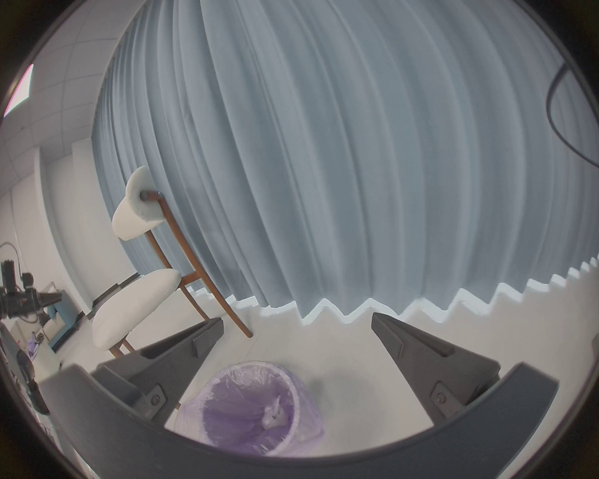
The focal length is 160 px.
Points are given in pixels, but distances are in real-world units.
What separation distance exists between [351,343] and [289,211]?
53.6 cm

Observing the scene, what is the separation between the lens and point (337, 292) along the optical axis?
595mm

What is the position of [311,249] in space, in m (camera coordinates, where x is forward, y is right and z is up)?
(0.639, 0.050, -0.036)

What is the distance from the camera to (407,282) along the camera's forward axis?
1.533ft

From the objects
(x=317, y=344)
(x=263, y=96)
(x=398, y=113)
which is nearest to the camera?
(x=398, y=113)

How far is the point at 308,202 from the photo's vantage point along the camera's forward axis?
0.511m

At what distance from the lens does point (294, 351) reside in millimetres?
557

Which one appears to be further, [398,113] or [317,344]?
[317,344]

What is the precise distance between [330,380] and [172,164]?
44.71 inches

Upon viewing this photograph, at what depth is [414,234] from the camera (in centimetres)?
42.1

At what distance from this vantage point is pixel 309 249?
640mm

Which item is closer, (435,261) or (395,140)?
(395,140)

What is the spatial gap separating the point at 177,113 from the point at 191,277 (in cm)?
71.7

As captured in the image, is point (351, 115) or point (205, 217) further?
point (205, 217)

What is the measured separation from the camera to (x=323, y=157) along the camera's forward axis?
409 millimetres

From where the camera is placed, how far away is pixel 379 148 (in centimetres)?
34.7

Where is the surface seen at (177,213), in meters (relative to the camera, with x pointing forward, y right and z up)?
(0.736, -0.655, 0.143)

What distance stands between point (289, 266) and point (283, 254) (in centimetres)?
5.2

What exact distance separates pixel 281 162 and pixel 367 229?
36.7 centimetres

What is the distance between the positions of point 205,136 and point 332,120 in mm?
451

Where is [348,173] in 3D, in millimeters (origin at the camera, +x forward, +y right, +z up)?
(465, 154, 205)

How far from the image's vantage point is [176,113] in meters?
0.492

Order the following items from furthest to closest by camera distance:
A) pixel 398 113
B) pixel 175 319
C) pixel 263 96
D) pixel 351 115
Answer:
pixel 175 319 > pixel 263 96 > pixel 351 115 > pixel 398 113
